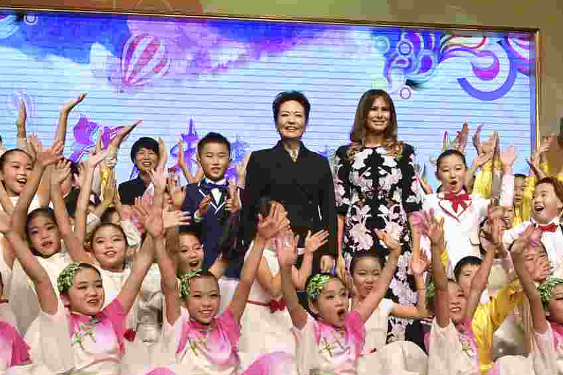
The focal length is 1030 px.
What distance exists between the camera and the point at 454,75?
7650 mm

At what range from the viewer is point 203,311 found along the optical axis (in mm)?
4202

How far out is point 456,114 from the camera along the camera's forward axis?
7627mm

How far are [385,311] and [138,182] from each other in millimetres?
1933

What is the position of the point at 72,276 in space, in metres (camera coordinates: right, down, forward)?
(-0.82, 0.35, 4.07)

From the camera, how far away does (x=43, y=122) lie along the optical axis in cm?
716

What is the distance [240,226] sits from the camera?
4873mm

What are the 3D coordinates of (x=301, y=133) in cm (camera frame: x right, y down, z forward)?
(10, -26, 510)

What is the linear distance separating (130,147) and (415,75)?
213 centimetres

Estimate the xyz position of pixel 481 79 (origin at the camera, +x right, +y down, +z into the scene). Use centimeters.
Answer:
(149, -80, 768)

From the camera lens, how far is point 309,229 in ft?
16.2

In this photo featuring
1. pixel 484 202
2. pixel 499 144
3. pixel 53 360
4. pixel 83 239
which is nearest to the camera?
pixel 53 360

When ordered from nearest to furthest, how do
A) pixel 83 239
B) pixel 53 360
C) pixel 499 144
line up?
pixel 53 360
pixel 83 239
pixel 499 144

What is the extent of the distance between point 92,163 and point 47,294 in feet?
3.58

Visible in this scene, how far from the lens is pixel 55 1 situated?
7.21 meters

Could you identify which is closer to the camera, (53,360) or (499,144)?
(53,360)

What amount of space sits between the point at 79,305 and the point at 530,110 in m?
4.61

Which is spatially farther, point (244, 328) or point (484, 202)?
point (484, 202)

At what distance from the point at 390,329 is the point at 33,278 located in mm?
1912

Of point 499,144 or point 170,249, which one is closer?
point 170,249

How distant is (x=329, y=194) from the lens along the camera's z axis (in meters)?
5.04

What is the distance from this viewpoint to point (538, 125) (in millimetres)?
7681

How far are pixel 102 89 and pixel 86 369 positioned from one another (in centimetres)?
354
